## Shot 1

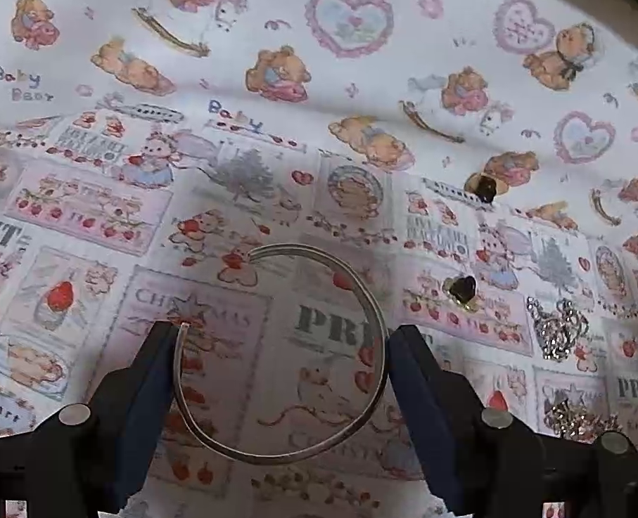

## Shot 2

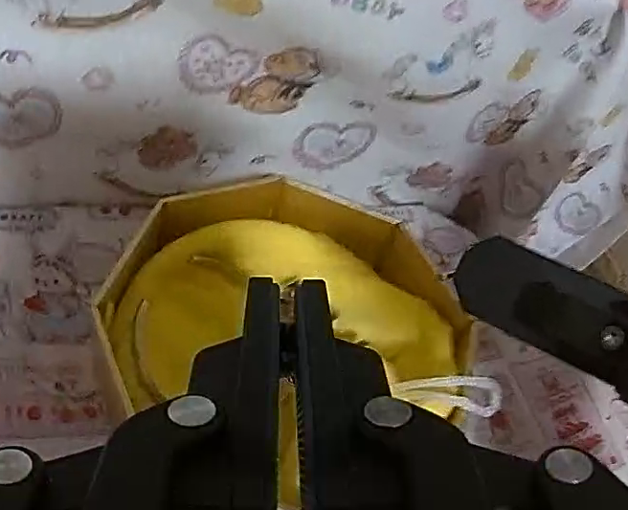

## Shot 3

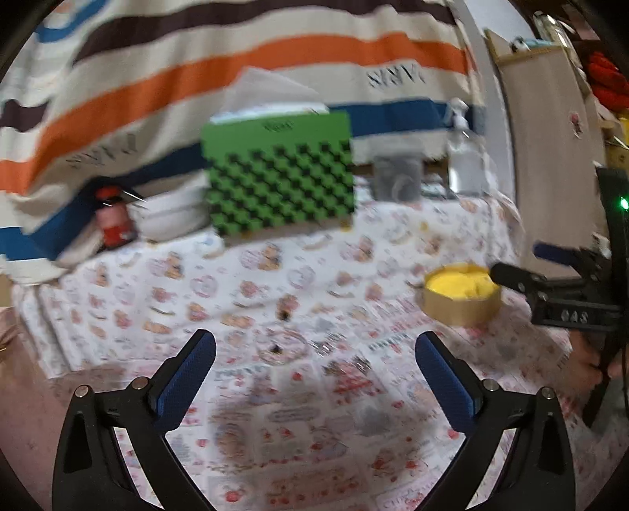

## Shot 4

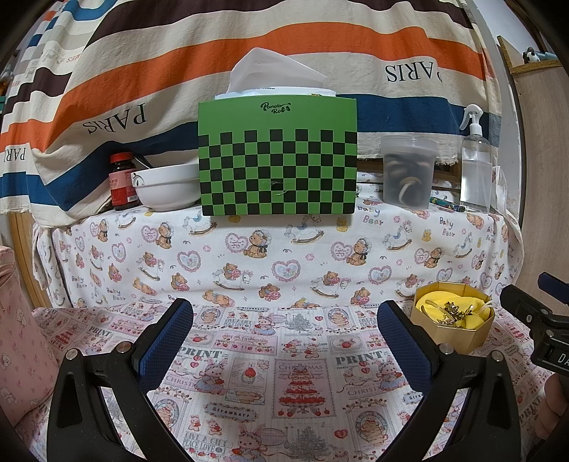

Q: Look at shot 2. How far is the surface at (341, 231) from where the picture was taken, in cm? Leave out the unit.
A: 22.9
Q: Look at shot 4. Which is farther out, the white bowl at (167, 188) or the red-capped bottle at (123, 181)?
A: red-capped bottle
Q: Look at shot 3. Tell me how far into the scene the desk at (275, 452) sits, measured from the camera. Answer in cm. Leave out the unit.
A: 14.2
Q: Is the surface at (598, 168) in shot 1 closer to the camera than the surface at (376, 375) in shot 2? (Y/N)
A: N.
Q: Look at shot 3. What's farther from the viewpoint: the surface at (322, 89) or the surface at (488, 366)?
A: surface at (322, 89)
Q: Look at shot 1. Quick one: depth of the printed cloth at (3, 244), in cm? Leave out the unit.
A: 14.4
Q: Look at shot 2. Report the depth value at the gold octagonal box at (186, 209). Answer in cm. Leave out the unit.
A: 20.3
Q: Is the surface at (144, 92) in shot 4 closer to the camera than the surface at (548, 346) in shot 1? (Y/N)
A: N.
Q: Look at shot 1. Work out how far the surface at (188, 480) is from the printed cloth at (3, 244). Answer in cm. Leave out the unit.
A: 12.0
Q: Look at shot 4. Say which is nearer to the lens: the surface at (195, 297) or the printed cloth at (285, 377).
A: printed cloth at (285, 377)
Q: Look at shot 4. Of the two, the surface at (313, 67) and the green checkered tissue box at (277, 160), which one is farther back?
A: surface at (313, 67)
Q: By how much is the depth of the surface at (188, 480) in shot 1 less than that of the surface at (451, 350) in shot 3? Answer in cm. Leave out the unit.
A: 11.0
